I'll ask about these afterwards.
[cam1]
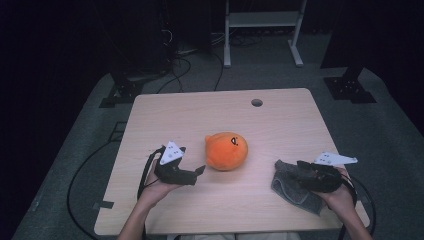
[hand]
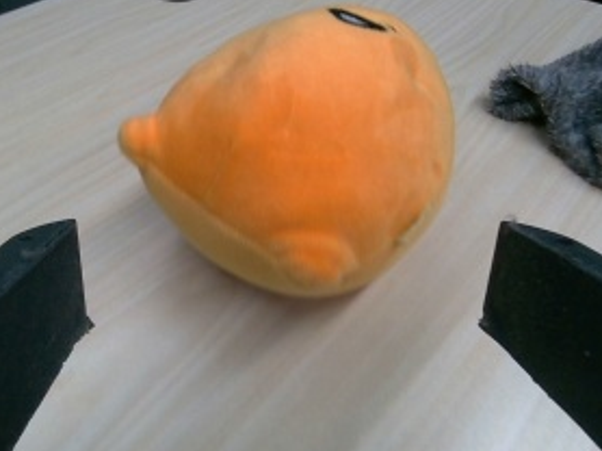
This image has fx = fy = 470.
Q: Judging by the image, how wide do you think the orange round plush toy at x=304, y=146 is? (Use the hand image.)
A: 124 millimeters
